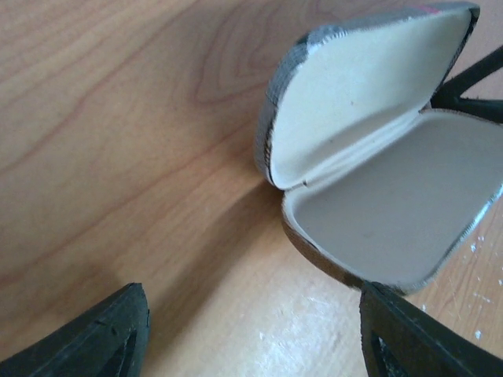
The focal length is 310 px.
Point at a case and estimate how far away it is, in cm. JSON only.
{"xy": [388, 177], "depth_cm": 13.8}
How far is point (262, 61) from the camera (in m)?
0.143
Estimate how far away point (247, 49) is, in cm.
14.0
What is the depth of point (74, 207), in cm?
9.4
